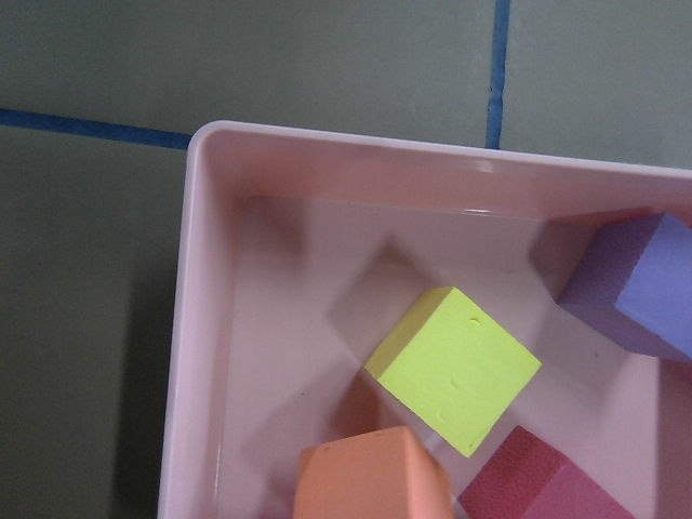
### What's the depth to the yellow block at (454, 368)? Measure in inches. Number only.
10.1

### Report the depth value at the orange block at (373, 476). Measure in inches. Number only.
9.0

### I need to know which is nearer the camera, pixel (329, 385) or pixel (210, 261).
pixel (210, 261)

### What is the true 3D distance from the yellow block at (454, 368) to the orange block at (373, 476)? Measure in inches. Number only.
2.6

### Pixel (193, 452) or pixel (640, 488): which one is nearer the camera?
pixel (193, 452)

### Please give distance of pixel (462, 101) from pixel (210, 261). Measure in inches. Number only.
7.8

